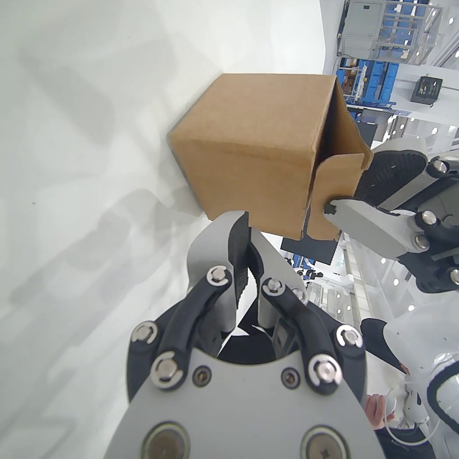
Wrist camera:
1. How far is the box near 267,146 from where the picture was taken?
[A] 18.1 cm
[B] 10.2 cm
B
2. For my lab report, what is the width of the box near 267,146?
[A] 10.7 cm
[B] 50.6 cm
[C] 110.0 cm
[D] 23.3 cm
A
